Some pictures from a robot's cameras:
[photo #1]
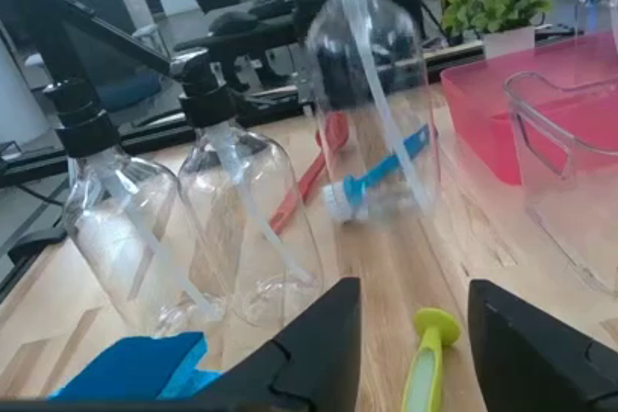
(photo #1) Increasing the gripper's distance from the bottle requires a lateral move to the right.
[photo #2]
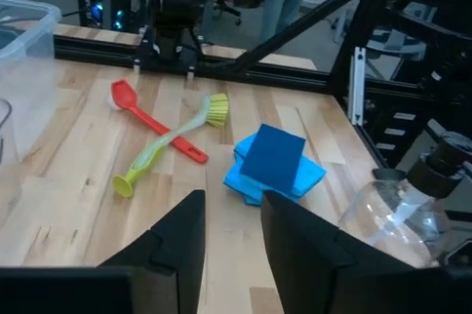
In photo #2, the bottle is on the right.
